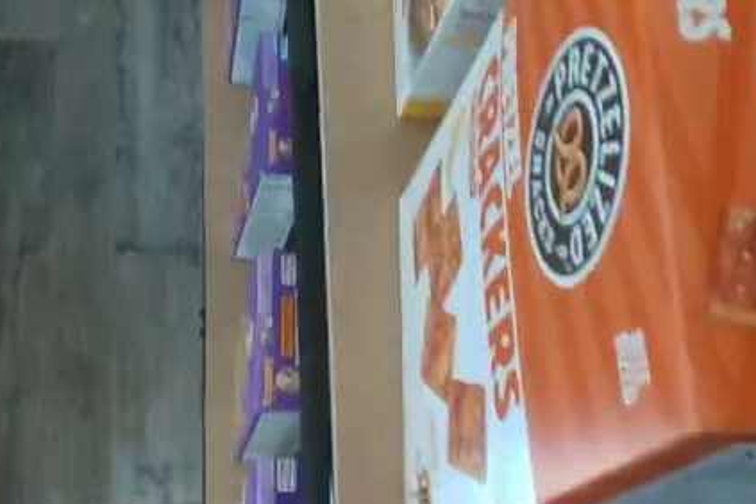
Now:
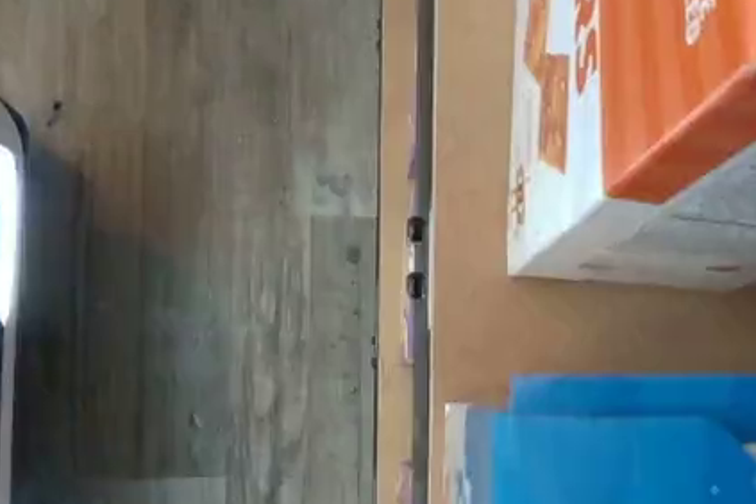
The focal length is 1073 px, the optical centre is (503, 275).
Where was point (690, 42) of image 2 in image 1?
[628, 402]
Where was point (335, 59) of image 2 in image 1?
[155, 350]
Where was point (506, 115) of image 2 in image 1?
[399, 423]
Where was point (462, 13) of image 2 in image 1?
[354, 336]
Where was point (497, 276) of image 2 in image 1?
out of view
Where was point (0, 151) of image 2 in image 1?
out of view
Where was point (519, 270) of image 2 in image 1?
out of view
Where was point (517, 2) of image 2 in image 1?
[402, 325]
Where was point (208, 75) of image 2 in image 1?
[20, 373]
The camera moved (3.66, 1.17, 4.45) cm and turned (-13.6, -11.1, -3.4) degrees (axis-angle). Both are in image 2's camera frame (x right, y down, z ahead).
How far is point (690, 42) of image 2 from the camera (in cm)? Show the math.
In image 1: (628, 402)
Lens distortion: small
Corrected for the turn = (628, 402) rotated by (13.6, 11.1, 3.4) degrees = (847, 159)
Shift in x = 847 - 690 = 157 px
Pixels from centre = 847 - 503 = 344 px
Depth = (focal length * move right - pixels from centre * move ahead) / shift = (1073 * 3.66 - 344 * 4.45) / 157 = (3927.18 - 1530.8) / 157 = 2396.38 / 157 = 15.3 cm
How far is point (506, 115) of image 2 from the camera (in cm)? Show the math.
In image 1: (399, 423)
Lens distortion: small
Corrected for the turn = (399, 423) rotated by (13.6, 11.1, 3.4) degrees = (607, 166)
Shift in x = 607 - 506 = 101 px
Pixels from centre = 607 - 503 = 104 px
Depth = (focal length * move right - pixels from centre * move ahead) / shift = (1073 * 3.66 - 104 * 4.45) / 101 = (3927.18 - 462.8) / 101 = 3464.38 / 101 = 34.3 cm
